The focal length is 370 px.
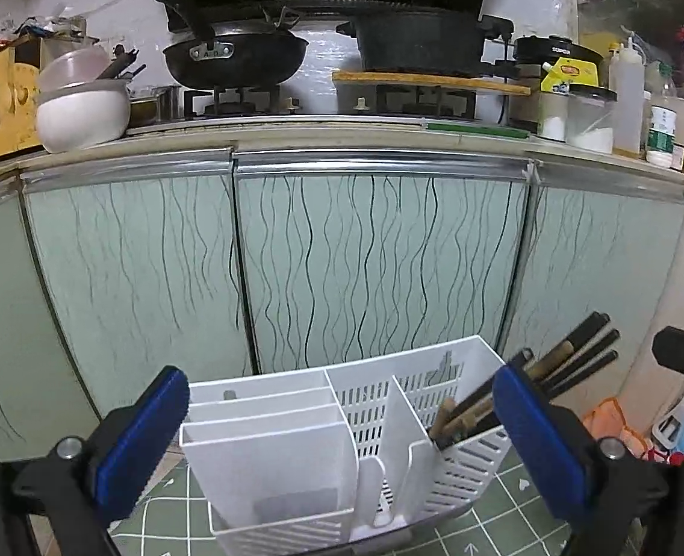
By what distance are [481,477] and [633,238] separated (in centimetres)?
56.4

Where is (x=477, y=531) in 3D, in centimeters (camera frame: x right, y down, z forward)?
(13.9, 25.9, 29.5)

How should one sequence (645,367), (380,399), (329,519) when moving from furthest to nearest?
(645,367), (380,399), (329,519)

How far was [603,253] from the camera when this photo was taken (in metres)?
0.549

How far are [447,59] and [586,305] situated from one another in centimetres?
54.9

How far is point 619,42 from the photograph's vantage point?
66.0 cm

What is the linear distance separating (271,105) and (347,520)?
30.64 inches

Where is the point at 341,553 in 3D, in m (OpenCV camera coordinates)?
(0.000, 0.238, 0.255)

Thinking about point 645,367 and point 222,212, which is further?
point 645,367

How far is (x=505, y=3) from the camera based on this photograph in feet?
2.680

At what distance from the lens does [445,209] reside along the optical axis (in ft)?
1.740

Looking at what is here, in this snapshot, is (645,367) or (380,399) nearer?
(380,399)

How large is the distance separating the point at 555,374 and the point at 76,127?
702 mm

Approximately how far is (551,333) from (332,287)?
42.5 cm

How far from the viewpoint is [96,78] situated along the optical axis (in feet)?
1.475

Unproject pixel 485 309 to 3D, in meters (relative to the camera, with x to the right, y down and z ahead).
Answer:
(0.249, 0.056, 0.608)

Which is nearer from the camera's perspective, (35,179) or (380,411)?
(380,411)

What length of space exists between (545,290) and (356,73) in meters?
0.512

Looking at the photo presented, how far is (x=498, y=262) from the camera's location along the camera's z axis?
569mm

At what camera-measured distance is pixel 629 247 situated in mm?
546

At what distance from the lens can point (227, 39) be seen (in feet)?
1.820

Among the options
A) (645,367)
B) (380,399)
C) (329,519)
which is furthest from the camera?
(645,367)

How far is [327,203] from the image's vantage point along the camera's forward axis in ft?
1.730
